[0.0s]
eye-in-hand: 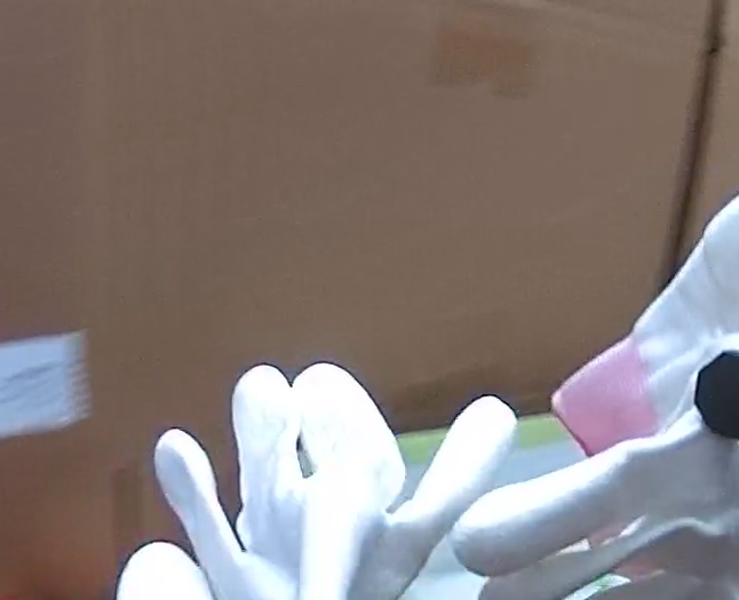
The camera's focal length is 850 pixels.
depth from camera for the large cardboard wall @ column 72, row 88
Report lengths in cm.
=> 30.6 cm
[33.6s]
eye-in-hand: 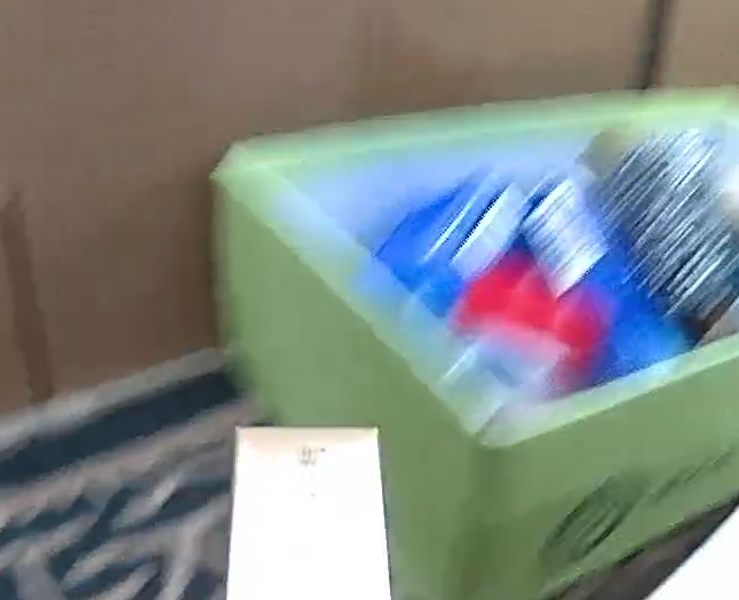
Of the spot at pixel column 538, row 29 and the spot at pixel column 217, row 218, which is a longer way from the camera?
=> The spot at pixel column 538, row 29
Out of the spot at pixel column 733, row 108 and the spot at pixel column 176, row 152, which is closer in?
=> The spot at pixel column 176, row 152
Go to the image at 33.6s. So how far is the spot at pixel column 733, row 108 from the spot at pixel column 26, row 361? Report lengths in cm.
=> 36.9 cm
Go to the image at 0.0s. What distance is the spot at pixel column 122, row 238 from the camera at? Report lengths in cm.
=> 33.5 cm
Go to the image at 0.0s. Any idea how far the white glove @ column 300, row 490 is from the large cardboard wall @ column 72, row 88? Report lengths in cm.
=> 20.9 cm
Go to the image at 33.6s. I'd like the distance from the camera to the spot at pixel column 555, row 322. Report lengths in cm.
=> 27.2 cm
